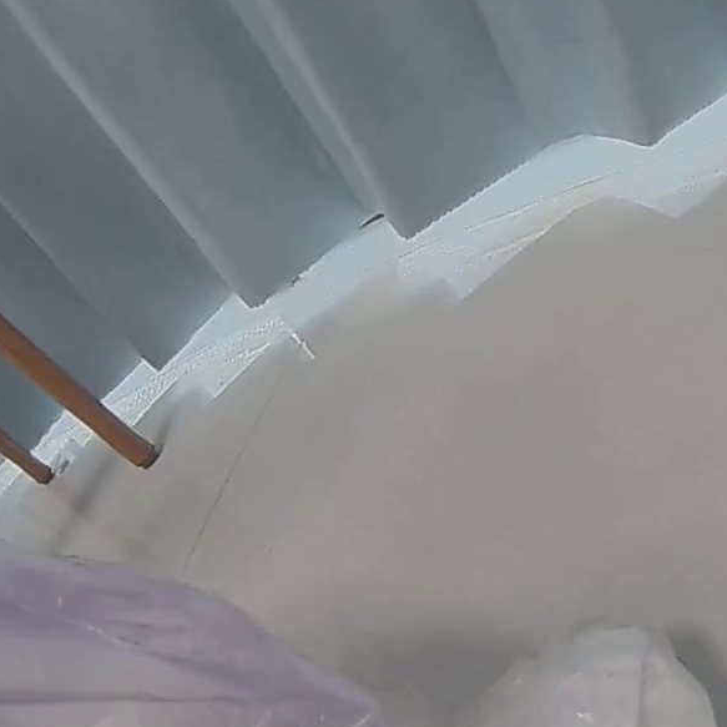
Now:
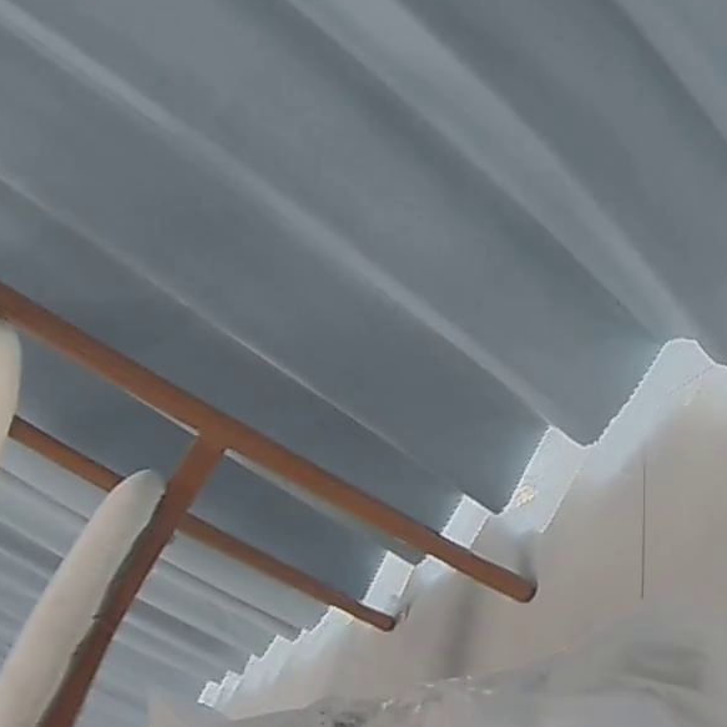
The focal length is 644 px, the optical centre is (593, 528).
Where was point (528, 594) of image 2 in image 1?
[147, 461]
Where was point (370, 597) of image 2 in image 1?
[40, 447]
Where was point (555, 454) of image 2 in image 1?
[241, 319]
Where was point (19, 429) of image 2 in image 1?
out of view
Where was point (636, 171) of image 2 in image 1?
out of view
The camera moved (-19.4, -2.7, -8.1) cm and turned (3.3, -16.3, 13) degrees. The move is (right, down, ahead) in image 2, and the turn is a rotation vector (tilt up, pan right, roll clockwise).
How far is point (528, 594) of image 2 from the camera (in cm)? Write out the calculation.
Match in image 1: (147, 461)
Lens distortion: too large to triangulate
Depth ~ 75.5 cm
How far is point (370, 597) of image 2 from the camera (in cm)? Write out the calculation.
Match in image 1: (40, 447)
Lens distortion: too large to triangulate
Depth ~ 105.0 cm
